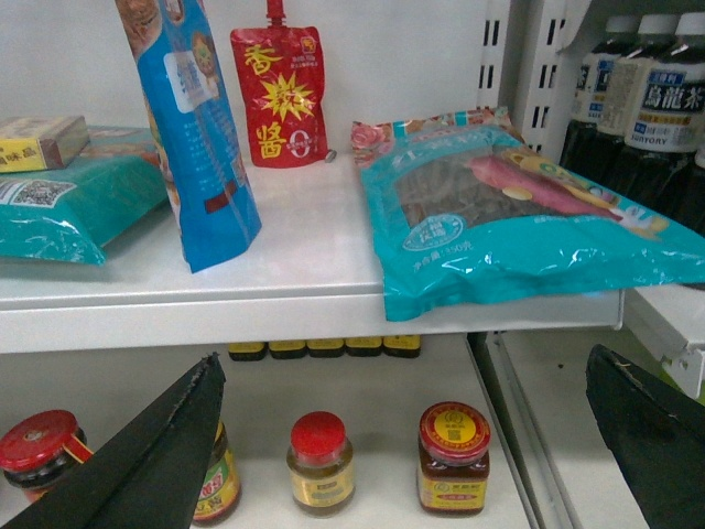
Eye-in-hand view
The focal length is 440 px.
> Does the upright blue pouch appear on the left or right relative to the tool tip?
left
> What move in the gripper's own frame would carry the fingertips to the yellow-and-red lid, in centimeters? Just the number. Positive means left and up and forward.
(-7.9, -29.0, +19.3)
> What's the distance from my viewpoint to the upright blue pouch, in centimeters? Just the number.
27.6
